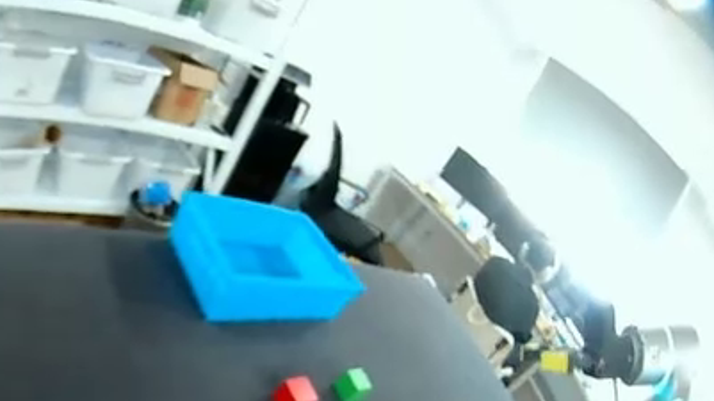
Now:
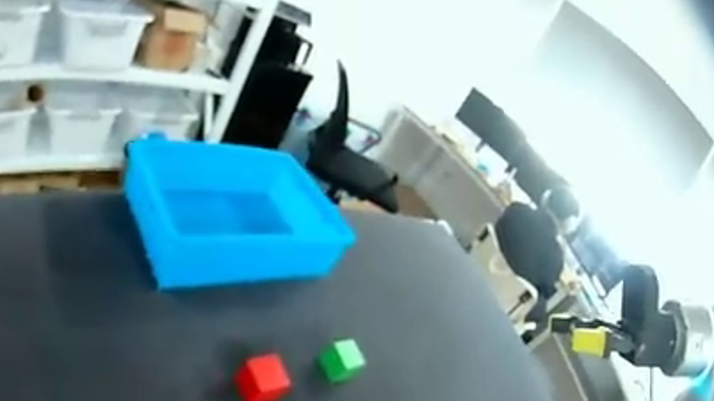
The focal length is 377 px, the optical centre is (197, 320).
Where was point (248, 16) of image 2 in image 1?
[254, 76]
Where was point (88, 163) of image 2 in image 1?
[93, 207]
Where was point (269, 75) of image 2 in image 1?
[268, 133]
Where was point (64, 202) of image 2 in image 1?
[115, 237]
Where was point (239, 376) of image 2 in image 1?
[275, 394]
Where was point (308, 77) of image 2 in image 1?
[304, 136]
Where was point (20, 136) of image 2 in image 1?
[32, 174]
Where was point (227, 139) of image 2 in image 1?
[227, 194]
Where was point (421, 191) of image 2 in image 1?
[402, 248]
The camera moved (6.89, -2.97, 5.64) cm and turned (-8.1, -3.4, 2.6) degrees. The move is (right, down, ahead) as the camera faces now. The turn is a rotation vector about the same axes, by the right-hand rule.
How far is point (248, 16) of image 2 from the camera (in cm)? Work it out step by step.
Same point in image 1: (254, 76)
Lens distortion: too large to triangulate
Estimated depth ~ 132.5 cm
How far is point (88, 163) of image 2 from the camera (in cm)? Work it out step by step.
Same point in image 1: (93, 207)
Lens distortion: too large to triangulate
Estimated depth ~ 139.2 cm
